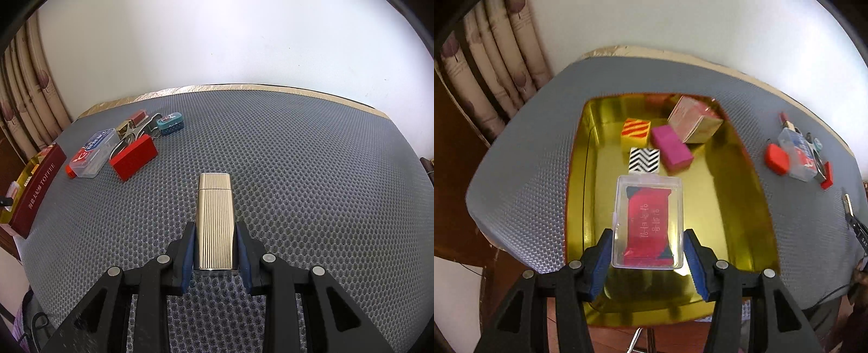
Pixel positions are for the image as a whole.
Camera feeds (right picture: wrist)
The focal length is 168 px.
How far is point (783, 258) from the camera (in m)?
0.15
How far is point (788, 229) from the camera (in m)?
0.16
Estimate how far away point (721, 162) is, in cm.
19.3
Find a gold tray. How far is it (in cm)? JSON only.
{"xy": [743, 206], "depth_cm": 16.1}
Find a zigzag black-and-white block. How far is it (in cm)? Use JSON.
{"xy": [645, 160], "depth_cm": 15.7}
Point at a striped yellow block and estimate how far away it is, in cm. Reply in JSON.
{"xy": [636, 132], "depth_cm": 17.6}
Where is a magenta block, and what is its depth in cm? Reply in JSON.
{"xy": [673, 149], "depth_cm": 19.0}
